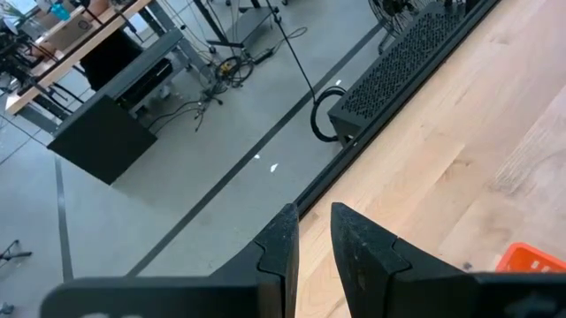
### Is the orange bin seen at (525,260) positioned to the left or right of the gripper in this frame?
right

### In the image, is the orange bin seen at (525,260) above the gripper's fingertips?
no

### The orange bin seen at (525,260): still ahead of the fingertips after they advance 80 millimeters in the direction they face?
yes

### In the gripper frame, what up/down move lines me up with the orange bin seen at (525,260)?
110 millimeters down

